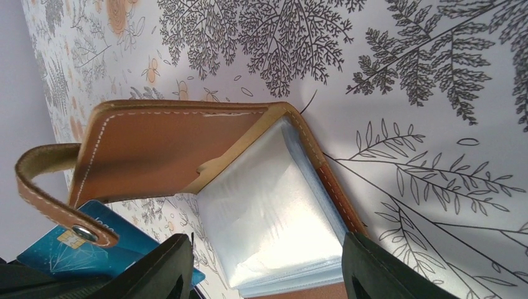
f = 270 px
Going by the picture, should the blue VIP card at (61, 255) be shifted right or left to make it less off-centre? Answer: Right.
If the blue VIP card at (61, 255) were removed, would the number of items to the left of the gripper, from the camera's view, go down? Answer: Yes.
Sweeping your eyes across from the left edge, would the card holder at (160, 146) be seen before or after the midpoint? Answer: Before.
